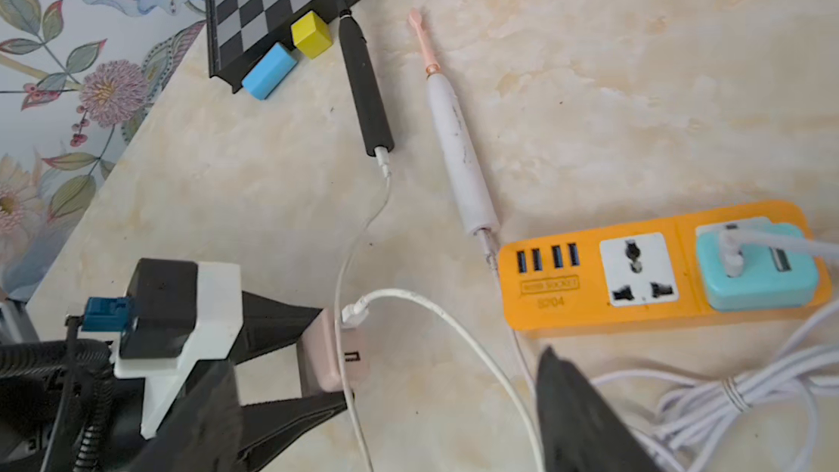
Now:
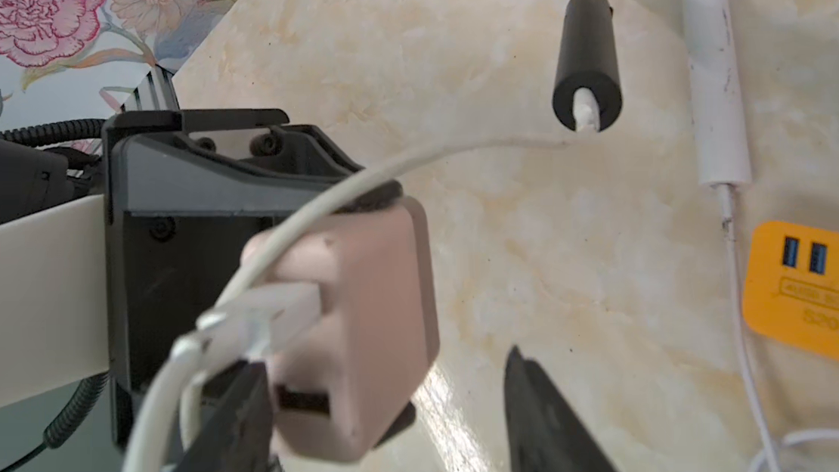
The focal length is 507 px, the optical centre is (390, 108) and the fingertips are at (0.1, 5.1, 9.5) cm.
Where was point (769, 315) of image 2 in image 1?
[521, 313]
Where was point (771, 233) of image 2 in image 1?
[508, 253]
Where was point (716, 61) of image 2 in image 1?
[455, 143]
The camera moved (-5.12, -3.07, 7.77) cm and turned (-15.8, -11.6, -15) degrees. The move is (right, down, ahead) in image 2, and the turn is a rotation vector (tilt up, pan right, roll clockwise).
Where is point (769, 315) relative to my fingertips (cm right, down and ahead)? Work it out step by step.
Match in image 1: (521, 313)
Lens distortion: small
Without the rotation = (521, 313) rotated by (15.8, 11.6, 15) degrees = (581, 211)
Parallax in x = 581 - 769 = -188 px
Pixels from centre = 581 - 390 = 191 px
Depth = (focal length * move right - pixels from centre * move ahead) / parallax = (507 * (-5.12) - 191 * 7.77) / (-188) = (-2595.84 - 1484.07) / (-188) = -4079.91 / (-188) = 21.7 cm
Right of the camera: about 16.3 cm
Down from the camera: about 8.3 cm
From the fingertips = (right, down, depth) - fingertips = (16.3, 8.3, 21.7) - (0.1, 5.1, 9.5) = (16.2, 3.2, 12.2) cm
Between the fingers? no
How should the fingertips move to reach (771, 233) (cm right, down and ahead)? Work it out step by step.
Match in image 1: (508, 253)
Lens distortion: small
Without the rotation = (508, 253) rotated by (15.8, 11.6, 15) degrees = (589, 154)
Parallax in x = 589 - 771 = -182 px
Pixels from centre = 589 - 390 = 199 px
Depth = (focal length * move right - pixels from centre * move ahead) / parallax = (507 * (-5.12) - 199 * 7.77) / (-182) = (-2595.84 - 1546.23) / (-182) = -4142.07 / (-182) = 22.8 cm
Right of the camera: about 17.2 cm
Down from the camera: about 5.3 cm
From the fingertips = (right, down, depth) - fingertips = (17.2, 5.3, 22.8) - (0.1, 5.1, 9.5) = (17.1, 0.2, 13.3) cm
Between the fingers? no
